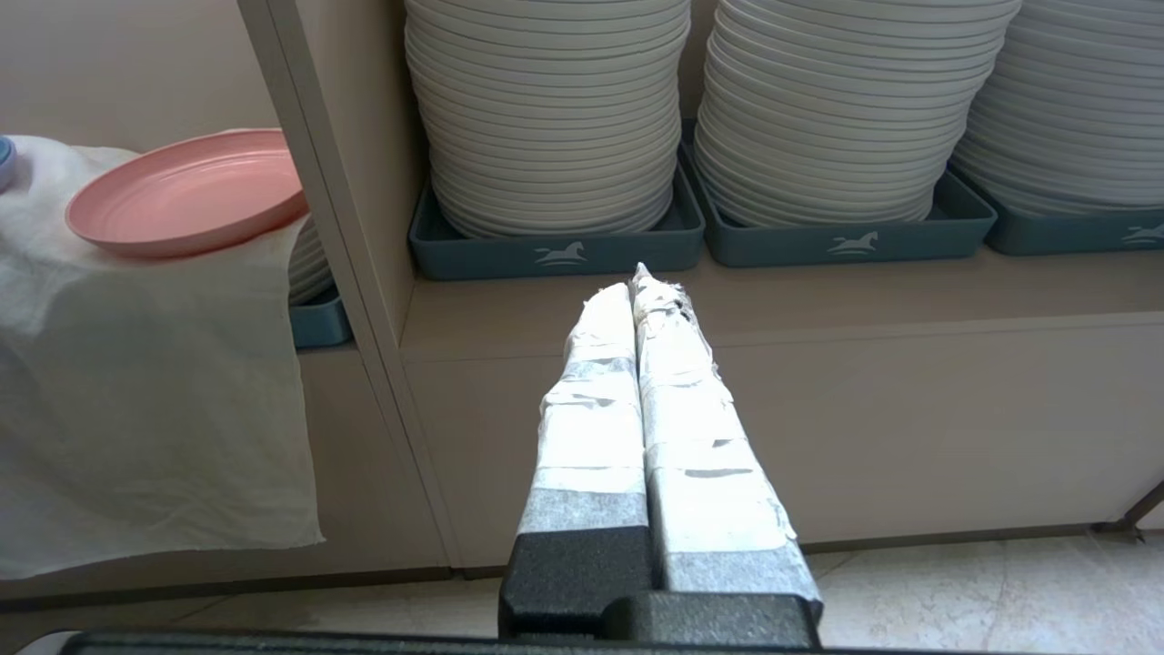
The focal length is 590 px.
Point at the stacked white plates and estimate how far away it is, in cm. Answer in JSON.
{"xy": [546, 110], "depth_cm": 43.8}
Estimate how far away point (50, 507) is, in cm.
50.0
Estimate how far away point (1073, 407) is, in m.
0.56
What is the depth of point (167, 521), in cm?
52.8
